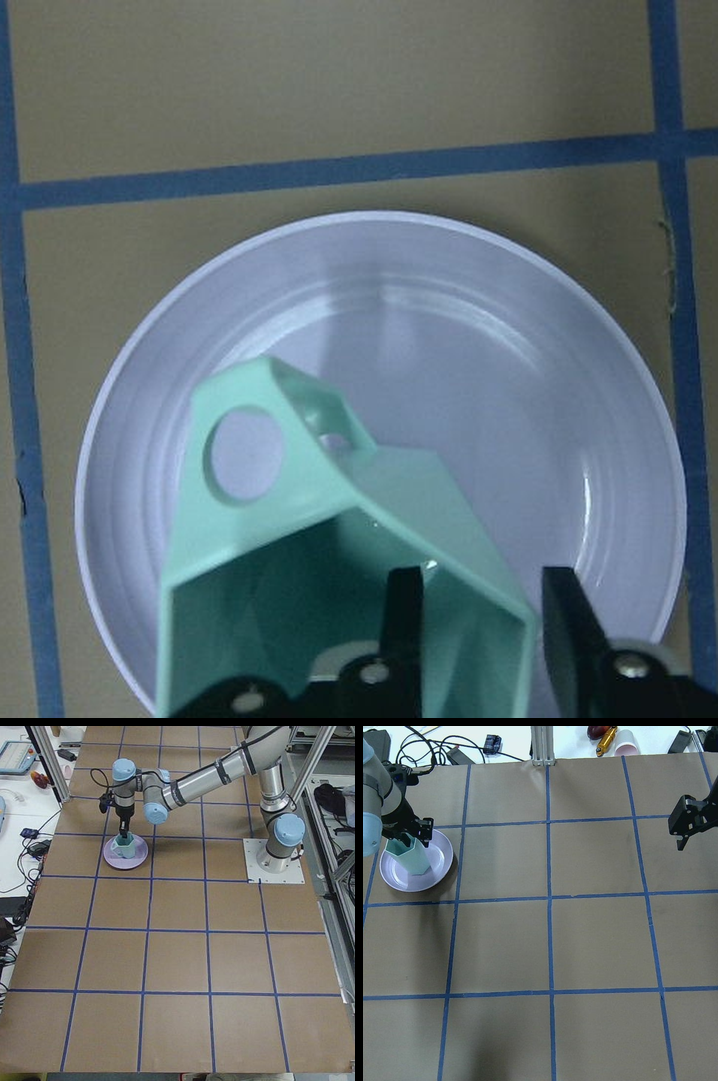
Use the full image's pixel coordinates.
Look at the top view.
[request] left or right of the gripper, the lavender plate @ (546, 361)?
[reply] right
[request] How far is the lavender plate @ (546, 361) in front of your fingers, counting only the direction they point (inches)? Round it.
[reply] about 3 inches
